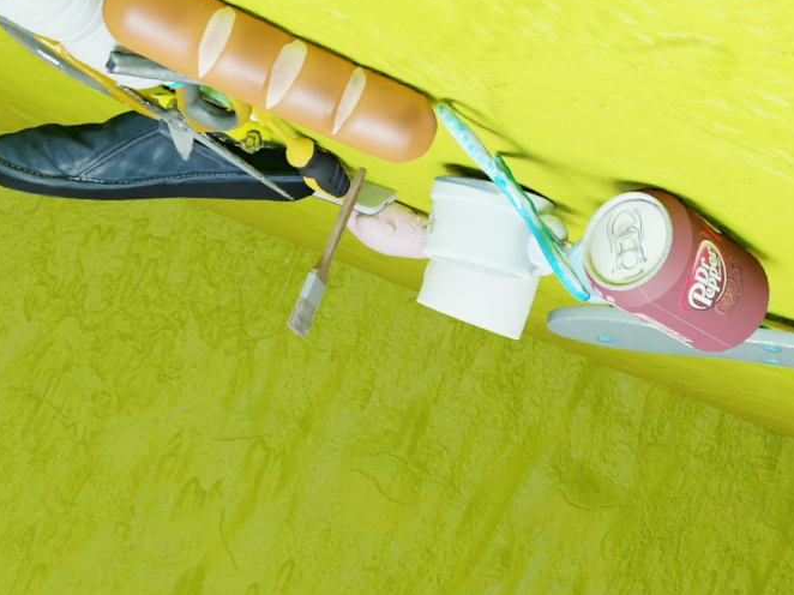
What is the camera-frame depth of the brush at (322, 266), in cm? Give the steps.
Edges: (364, 168), (295, 334)
Physical size across the line of sight ≈ 14.4 cm
Size in the image = sqrt((364 - 295)^2 + (334 - 168)^2) = 180 px
Focal length ≈ 1100 px
Distance = focal length * physical size / size in the image = 1100 * 14.4 / 180 = 88.0 cm
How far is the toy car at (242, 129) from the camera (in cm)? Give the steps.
Edges: (138, 91), (264, 137)
Physical size across the line of sight ≈ 9.9 cm
Size in the image = sqrt((264 - 138)^2 + (137 - 91)^2) = 134 px
Distance = focal length * physical size / size in the image = 1100 * 9.9 / 134 = 81.3 cm
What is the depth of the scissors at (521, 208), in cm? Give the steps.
Edges: (442, 103), (589, 299)
Physical size across the line of sight ≈ 12.6 cm
Size in the image = sqrt((589 - 442)^2 + (299 - 103)^2) = 245 px
Distance = focal length * physical size / size in the image = 1100 * 12.6 / 245 = 56.6 cm
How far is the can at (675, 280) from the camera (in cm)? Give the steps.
Edges: (593, 214), (752, 335)
Physical size across the line of sight ≈ 10.7 cm
Size in the image = sqrt((752 - 593)^2 + (335 - 214)^2) = 200 px
Distance = focal length * physical size / size in the image = 1100 * 10.7 / 200 = 58.9 cm
